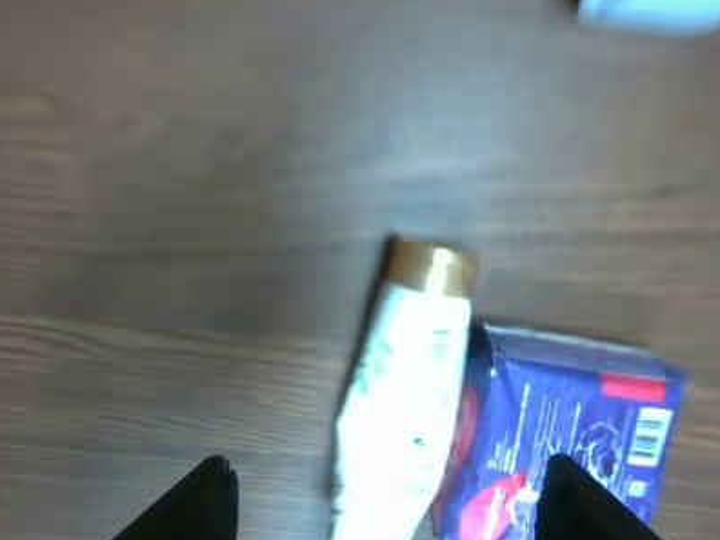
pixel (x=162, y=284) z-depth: 0.348 metres
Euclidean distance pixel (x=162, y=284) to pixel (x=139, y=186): 0.058 metres
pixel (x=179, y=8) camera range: 0.330 metres
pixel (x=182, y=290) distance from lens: 0.349 metres
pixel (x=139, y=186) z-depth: 0.340 metres
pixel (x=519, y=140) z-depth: 0.352 metres
